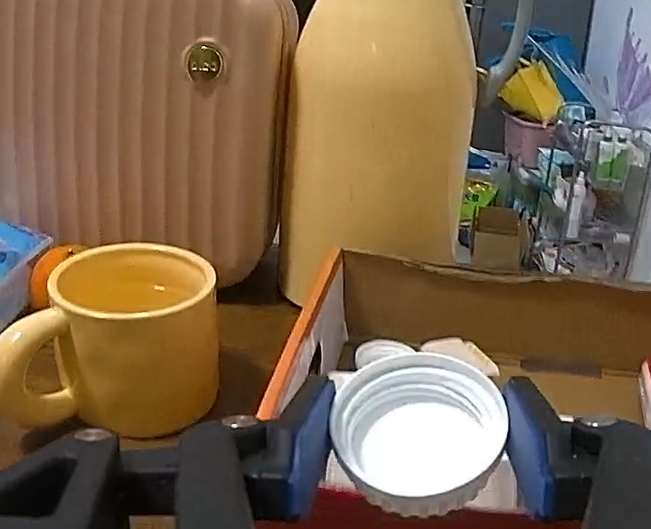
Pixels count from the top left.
(1) What's the depth of the spot at pixel [260, 38] in this frame in cm?
Solution: 43.0 cm
(2) What's the depth of the spot at pixel [540, 245] in this frame in cm?
Solution: 220.8 cm
(3) What's the depth of the spot at pixel [547, 241] in this frame in cm?
Solution: 215.1 cm
(4) What's the depth of the spot at pixel [525, 356] in this frame in cm?
Solution: 44.0 cm
(5) What's the depth of the spot at pixel [61, 281] in this frame in cm?
Solution: 35.6 cm
